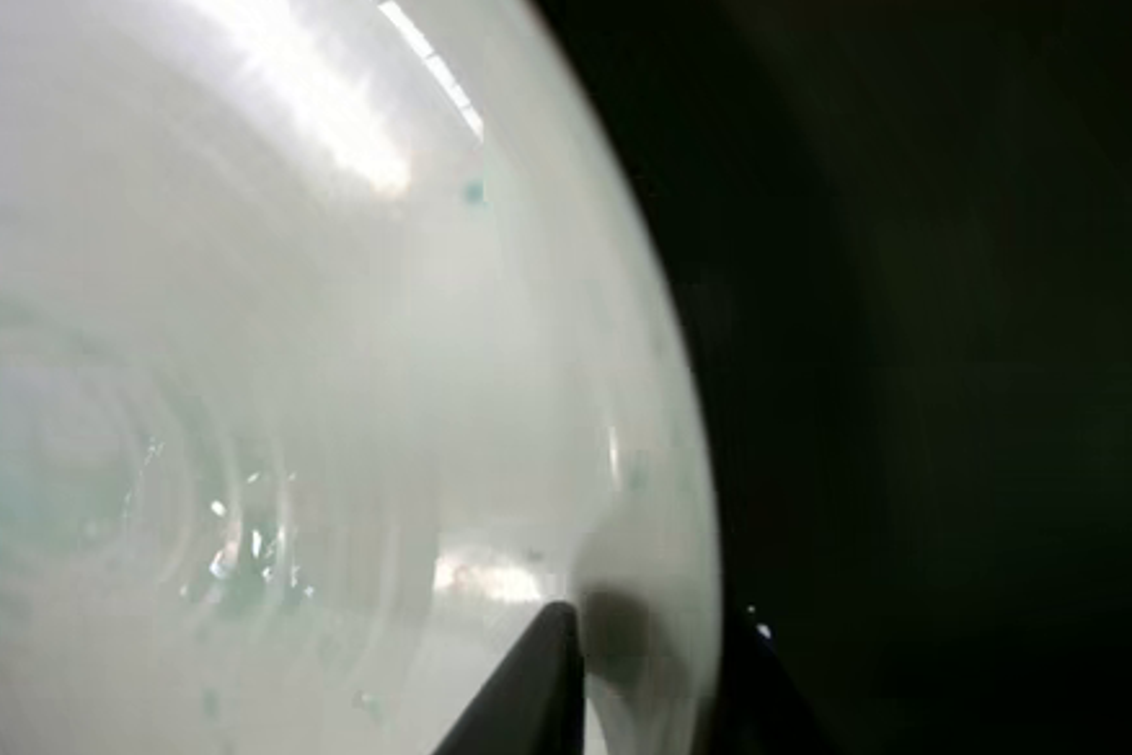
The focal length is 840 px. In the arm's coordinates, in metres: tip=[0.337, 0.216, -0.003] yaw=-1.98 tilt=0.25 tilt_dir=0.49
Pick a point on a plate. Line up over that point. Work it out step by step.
Plate: at (262, 422)
Where the gripper would land: (639, 640)
Offset right in the image ~ -0.047 m
Offset up in the image ~ 0.021 m
Image right, in the arm's axes = (cos(yaw), sin(yaw)) = (cos(-1.98), sin(-1.98)) = (-0.398, -0.917)
Image up, in the arm's axes = (-sin(yaw), cos(yaw)) = (0.917, -0.398)
Move = offset right * image right + offset up * image up = -0.047 * (-0.398, -0.917) + 0.021 * (0.917, -0.398) = (0.038, 0.035) m
Target = tip + move = (0.337, 0.216) + (0.038, 0.035) = (0.375, 0.251) m
Distance to move = sqrt(0.038**2 + 0.035**2) = 0.052 m
Lined up before the move (within 0.02 m)? 0.052 >= 0.02, so no
